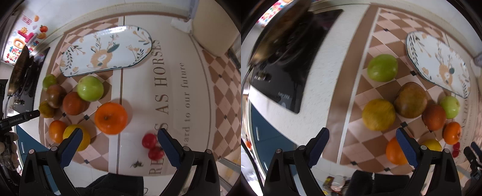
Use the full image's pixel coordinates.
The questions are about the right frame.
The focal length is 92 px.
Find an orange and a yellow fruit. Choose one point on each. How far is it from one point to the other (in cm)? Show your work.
Orange: at (394, 152), depth: about 13.0 cm
Yellow fruit: at (379, 114), depth: about 13.1 cm
Gap in the image plane: about 7.1 cm
Depth gap = 13.1 - 13.0 = 0.1 cm
Total distance = sqrt(gap in the image plane^2 + depth gap^2) = sqrt(7.1^2 + 0.1^2) = 7.1 cm
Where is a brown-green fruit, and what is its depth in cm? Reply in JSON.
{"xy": [411, 100], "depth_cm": 11.5}
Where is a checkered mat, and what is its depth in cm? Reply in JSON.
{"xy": [372, 145], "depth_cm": 16.9}
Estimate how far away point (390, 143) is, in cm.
14.8
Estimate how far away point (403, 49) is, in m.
0.175
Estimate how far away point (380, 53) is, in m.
0.178
